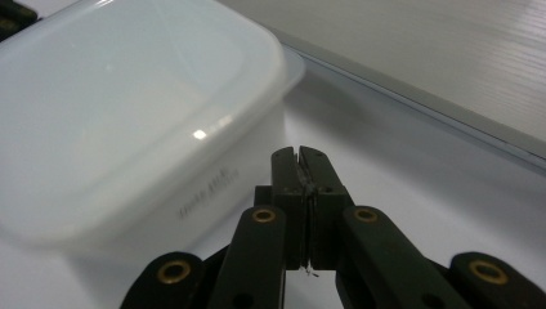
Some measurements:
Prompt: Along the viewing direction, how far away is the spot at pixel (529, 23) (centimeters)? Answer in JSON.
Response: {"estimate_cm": 16.8}

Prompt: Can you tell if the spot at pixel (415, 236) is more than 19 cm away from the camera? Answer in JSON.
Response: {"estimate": false}

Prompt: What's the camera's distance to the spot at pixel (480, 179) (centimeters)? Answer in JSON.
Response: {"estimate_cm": 13.9}

